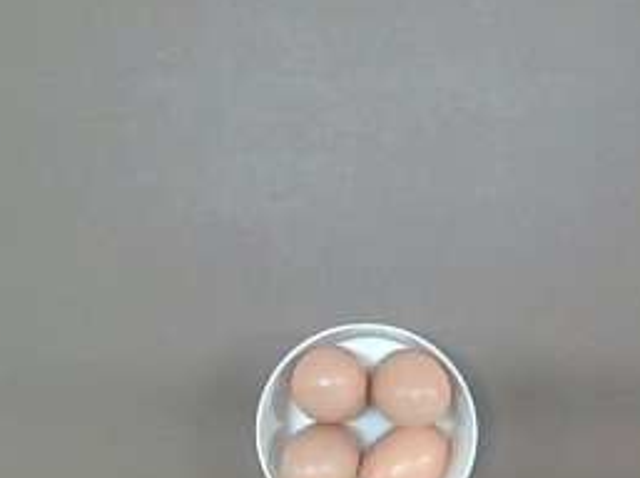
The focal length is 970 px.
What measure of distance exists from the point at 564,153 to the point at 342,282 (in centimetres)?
14.5

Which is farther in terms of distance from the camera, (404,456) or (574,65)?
(574,65)

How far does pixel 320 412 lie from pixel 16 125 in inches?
9.44

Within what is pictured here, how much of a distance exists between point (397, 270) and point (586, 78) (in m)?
0.150

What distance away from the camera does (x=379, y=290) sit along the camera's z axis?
55.3 cm

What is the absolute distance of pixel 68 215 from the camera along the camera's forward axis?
0.570 m

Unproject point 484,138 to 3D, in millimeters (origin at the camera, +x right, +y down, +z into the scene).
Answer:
(93, -56, 546)

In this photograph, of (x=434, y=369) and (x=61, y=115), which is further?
(x=61, y=115)

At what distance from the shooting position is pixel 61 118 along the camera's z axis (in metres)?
0.569

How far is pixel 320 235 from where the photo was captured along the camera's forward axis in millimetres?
556

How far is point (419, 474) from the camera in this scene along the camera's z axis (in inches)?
19.74

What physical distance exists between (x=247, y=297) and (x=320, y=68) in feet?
0.444

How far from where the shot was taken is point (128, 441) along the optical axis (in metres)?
0.569

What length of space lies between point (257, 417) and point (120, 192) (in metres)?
0.154

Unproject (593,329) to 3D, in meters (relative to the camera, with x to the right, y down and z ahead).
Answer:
(0.157, 0.052, 0.541)

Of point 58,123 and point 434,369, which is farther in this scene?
point 58,123

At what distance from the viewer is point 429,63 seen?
0.548 m

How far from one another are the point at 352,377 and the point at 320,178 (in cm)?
11.9

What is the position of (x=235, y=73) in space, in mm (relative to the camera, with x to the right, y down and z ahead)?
(-46, -91, 559)

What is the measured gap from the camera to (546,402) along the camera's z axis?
545 millimetres

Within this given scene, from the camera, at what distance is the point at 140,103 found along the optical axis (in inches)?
22.23
